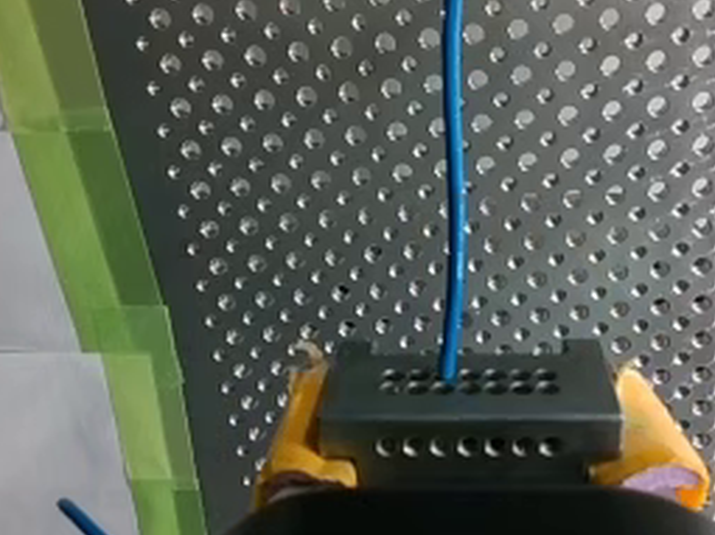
Q: Along the viewing direction, how far away is the spot at pixel (197, 267) (cm)? No need to be exact. Spell it out.
A: Forty-four centimetres.
Q: Camera distance of the spot at pixel (691, 301) (cm)? No need to be exact. Spell it out.
A: Forty centimetres.
Q: distance camera the spot at pixel (391, 208)
[cm] No need to be exact. Spell it out.
A: Forty-one centimetres.
Q: Estimate the camera's range to the spot at pixel (646, 326). [cm] No need to be exact. Spell it out.
A: Forty-two centimetres.
Q: What's the z-distance of the spot at pixel (396, 275) from the camera (cm)? No need to be exact. Spell it out.
A: Forty-three centimetres.
